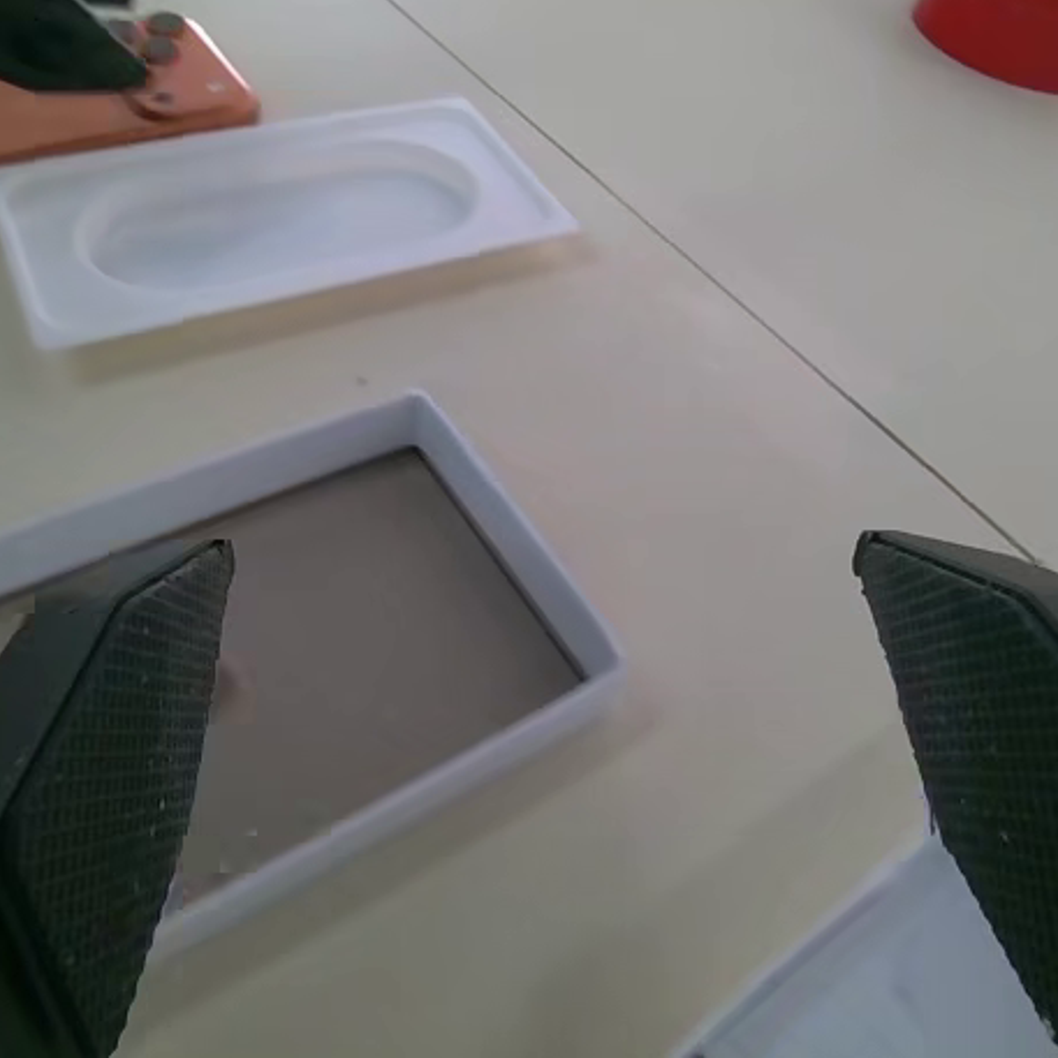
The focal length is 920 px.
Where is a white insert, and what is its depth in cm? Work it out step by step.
Pixel: (137, 237)
Endpoints: (7, 262), (520, 159)
Apparent span = √((520 - 7)² + (262 - 159)²) = 523 px
Actual span ≈ 18.5 cm
Distance from the camera = focal length × actual span / apparent span = 920 × 18.5 / 523 = 32.5 cm
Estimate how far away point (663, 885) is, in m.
0.188
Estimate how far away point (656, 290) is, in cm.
31.6
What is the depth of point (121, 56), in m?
0.287
